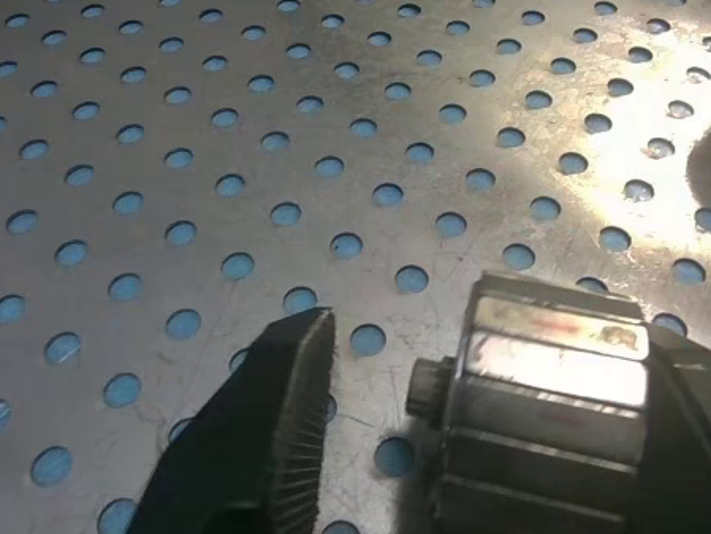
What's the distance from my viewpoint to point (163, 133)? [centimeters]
It's about 15.2cm away.

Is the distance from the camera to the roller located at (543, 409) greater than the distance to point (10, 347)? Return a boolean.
false

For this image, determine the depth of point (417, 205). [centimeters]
Approximately 13.6cm.

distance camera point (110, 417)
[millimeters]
Approximately 112mm.

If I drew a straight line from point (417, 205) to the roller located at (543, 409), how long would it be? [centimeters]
6.5cm

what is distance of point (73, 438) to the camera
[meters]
Approximately 0.110m.

